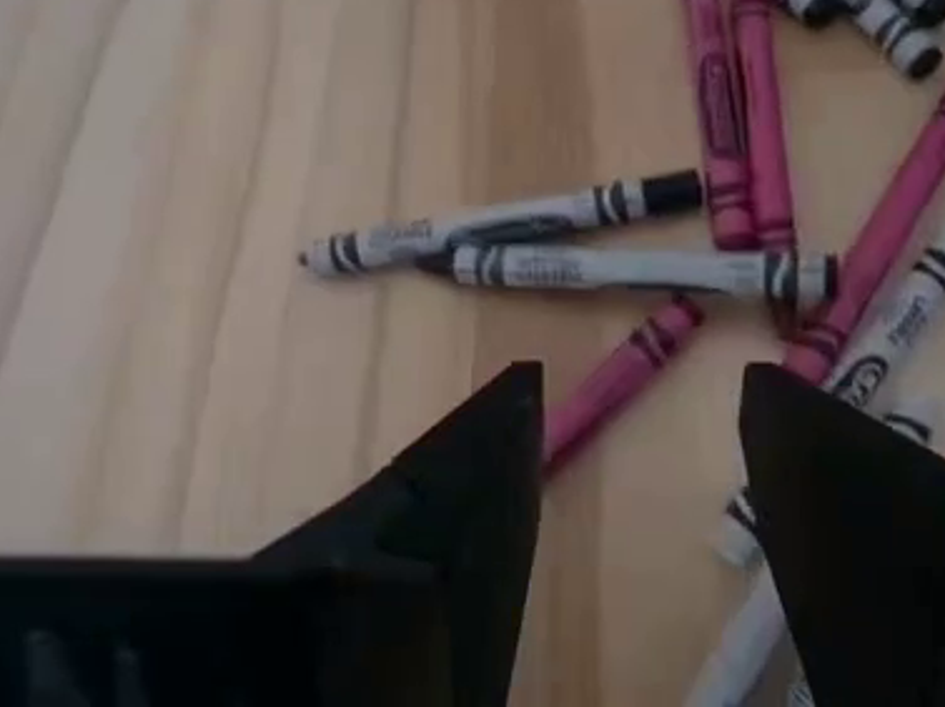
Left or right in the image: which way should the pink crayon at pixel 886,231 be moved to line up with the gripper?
Left.
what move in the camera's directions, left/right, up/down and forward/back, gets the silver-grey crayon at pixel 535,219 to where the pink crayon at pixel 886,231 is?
0.072 metres to the right, 0.003 metres down, 0.014 metres back.
